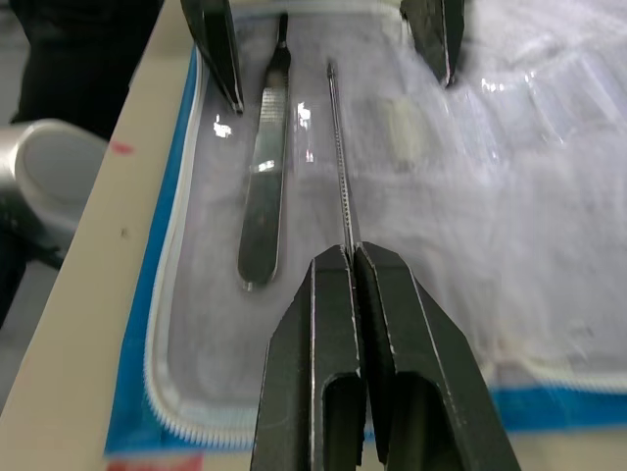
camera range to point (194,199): 4.8 inches
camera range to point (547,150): 4.6 inches
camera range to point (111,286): 4.5 inches
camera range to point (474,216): 4.4 inches
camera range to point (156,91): 6.1 inches
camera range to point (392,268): 3.4 inches
